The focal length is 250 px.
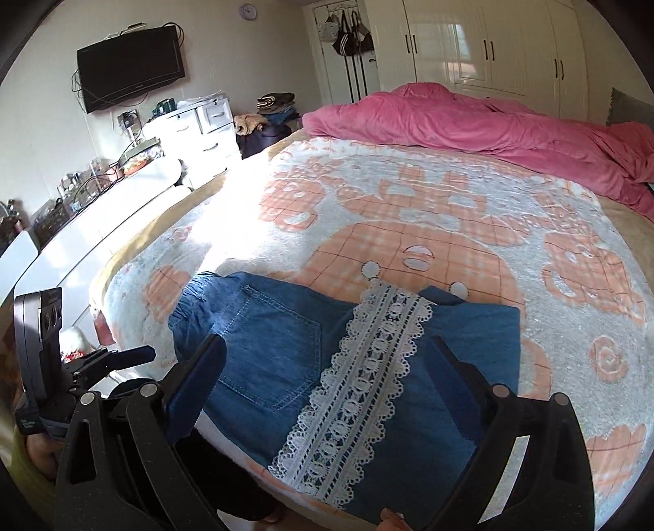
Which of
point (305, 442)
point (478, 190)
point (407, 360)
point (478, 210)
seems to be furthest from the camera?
point (478, 190)

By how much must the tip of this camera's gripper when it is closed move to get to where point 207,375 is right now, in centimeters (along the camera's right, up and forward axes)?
(-4.8, -0.6, -4.5)

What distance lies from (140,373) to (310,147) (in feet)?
2.407

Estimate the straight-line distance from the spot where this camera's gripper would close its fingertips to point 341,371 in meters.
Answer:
0.080

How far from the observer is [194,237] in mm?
443

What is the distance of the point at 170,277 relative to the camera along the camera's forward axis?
0.361 m

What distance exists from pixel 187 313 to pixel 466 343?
27.9 cm

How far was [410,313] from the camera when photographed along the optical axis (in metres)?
0.220

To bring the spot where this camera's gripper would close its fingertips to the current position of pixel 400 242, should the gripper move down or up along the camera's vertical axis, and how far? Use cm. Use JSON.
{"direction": "up", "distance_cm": 7.3}

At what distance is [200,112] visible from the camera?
1182 mm

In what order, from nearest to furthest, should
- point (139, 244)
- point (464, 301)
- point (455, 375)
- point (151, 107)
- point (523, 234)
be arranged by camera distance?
point (455, 375) < point (464, 301) < point (523, 234) < point (139, 244) < point (151, 107)

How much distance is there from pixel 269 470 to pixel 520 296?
1.051ft

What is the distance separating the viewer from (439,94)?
1.117 m

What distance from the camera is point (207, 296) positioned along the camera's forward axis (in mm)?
247

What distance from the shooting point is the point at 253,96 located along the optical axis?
1.848 metres

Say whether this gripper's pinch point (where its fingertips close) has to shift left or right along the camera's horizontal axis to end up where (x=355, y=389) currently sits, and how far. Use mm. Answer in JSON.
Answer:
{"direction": "right", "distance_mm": 23}

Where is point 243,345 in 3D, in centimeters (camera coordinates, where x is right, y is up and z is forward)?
(-7.8, -7.4, 22.2)

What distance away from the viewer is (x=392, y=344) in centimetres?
20.3

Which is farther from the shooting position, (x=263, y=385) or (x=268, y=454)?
(x=263, y=385)

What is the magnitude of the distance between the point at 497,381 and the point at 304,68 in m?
3.420

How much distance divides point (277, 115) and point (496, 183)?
2073 millimetres

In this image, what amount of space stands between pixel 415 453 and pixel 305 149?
78.6 cm

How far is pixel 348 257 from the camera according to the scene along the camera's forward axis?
33.9 centimetres

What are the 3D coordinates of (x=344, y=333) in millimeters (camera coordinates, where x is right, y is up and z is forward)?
(18, -60, 228)

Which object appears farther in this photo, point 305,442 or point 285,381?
point 285,381

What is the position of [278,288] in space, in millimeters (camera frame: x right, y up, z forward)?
(-51, -22, 272)

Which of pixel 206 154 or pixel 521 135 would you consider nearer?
pixel 521 135
